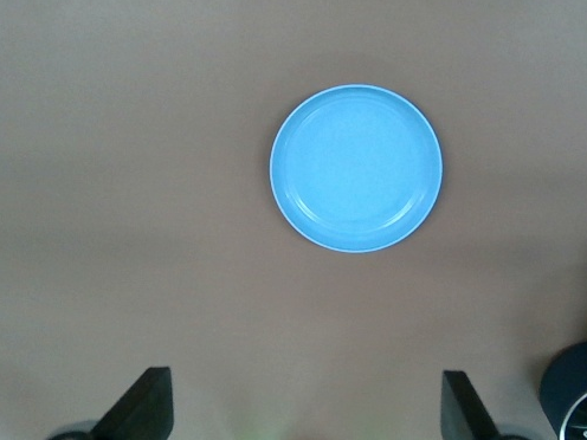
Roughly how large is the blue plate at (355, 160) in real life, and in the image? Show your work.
Real size ≈ 20.0 cm
Edge pixels: (270, 169), (442, 169)
Apparent size = 442 − 270 = 172 px
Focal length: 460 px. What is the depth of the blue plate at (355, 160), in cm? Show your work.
Distance = focal length × real size ÷ apparent size = 460 × 20.0 ÷ 172 = 53.5 cm
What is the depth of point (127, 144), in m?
0.55
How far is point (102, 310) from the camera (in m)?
0.62
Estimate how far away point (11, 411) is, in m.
0.68
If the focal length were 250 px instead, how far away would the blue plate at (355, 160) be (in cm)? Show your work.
Distance = focal length × real size ÷ apparent size = 250 × 20.0 ÷ 172 = 29.1 cm
